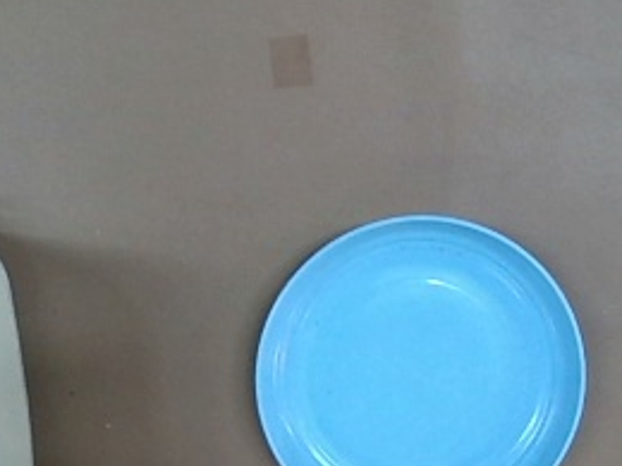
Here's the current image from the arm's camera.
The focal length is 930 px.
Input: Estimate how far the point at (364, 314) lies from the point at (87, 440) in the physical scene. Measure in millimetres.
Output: 191 millimetres
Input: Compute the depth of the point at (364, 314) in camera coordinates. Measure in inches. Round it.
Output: 22 inches
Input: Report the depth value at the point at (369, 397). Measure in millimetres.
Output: 568 millimetres
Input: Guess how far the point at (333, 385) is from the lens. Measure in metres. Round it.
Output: 0.57 metres
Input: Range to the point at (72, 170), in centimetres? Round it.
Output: 57 centimetres
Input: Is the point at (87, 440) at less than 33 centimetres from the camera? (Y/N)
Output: N
